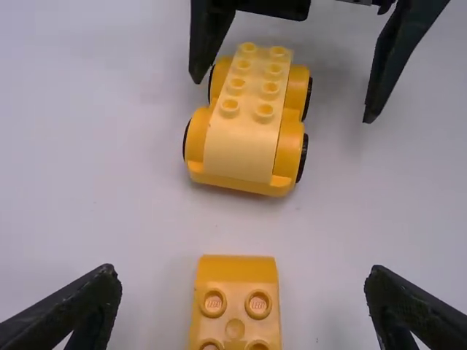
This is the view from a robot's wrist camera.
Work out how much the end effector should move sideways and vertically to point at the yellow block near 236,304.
2 mm left and 14 mm down in the gripper's own frame.

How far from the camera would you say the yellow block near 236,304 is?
103 mm, roughly.

